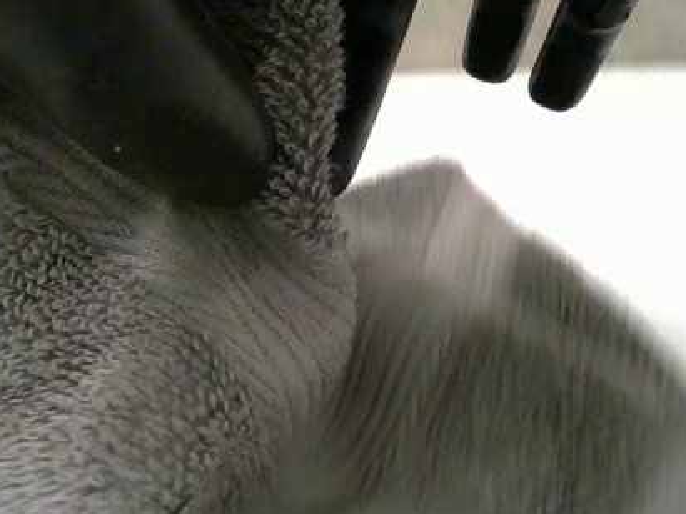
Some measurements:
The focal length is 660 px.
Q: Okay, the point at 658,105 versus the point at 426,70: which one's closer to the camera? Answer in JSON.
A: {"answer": "point at 658,105"}
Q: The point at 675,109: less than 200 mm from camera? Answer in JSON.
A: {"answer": false}
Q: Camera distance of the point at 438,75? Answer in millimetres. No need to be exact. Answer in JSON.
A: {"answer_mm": 685}
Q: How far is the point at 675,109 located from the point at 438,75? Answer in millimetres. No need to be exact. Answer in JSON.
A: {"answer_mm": 249}
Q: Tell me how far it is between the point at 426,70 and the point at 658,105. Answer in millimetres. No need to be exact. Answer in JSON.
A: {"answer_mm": 273}
